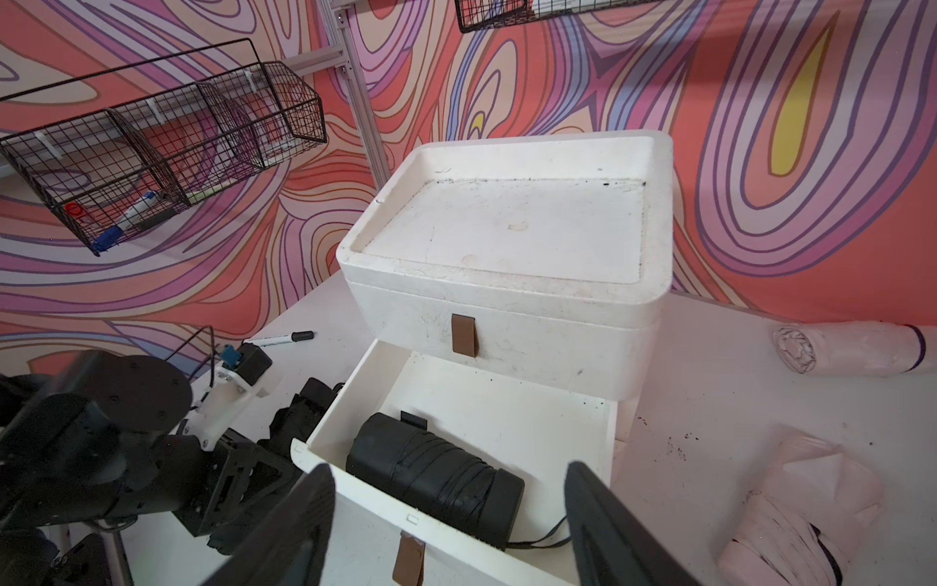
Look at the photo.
do i go right to grab the drawer at column 528, row 426? Answer yes or no. Answer: Yes.
How far must the end effector move forward until its tips are level with the drawer at column 528, row 426? Round it. Answer: The along-axis distance from the fingertips to the drawer at column 528, row 426 works out to 18 centimeters.
